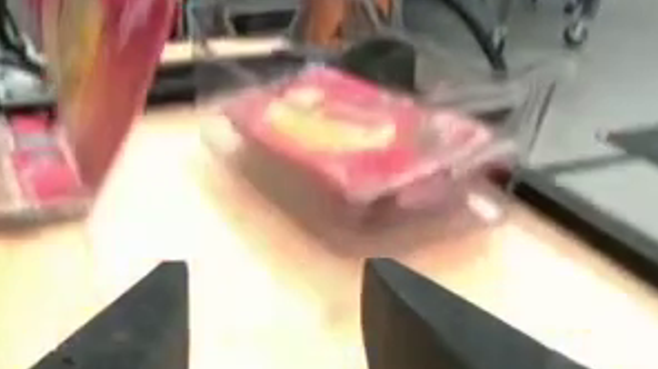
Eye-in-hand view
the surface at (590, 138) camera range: 112.1 inches
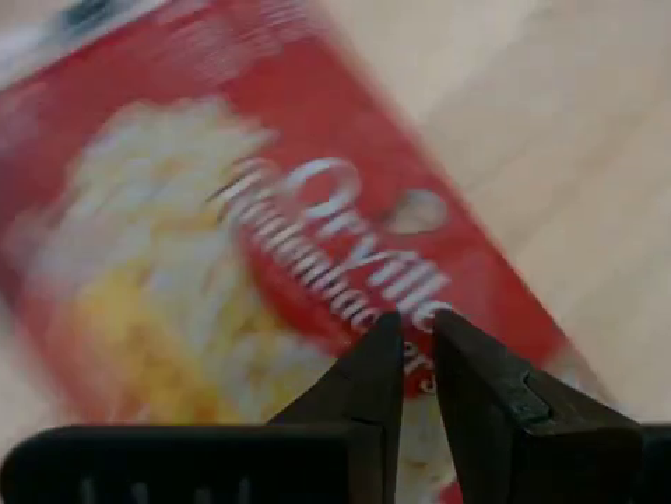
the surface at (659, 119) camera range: 5.3 inches
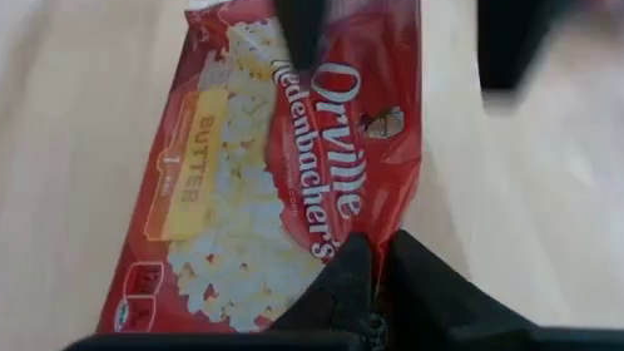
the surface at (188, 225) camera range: 4.9 inches
